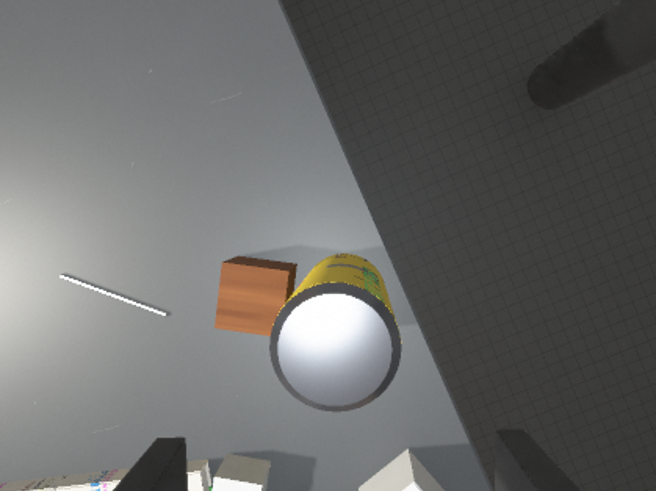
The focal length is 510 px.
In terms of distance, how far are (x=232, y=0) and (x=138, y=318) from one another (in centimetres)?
21.5

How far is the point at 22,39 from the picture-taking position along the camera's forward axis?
336 mm

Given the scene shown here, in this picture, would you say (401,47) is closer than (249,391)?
No

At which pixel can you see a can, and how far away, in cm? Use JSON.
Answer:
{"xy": [337, 336], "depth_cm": 20.1}

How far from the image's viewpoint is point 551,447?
1.004m

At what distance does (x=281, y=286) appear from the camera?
0.297m

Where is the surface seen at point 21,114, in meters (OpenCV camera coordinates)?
(-0.201, -0.086, 0.339)

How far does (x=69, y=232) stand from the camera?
13.52 inches

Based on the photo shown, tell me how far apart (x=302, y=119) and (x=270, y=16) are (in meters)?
0.068

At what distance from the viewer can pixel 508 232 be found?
978 mm

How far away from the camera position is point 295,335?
0.662 ft

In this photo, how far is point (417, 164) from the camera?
980 mm

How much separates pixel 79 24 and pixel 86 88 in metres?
0.041

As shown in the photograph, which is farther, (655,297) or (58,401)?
(655,297)

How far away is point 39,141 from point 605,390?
1.038 metres

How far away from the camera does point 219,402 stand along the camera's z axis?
0.346 meters

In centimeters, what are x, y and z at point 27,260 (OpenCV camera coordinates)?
(-20.1, 1.0, 34.7)

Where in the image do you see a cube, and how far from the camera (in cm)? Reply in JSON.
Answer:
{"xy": [252, 294], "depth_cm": 29.8}
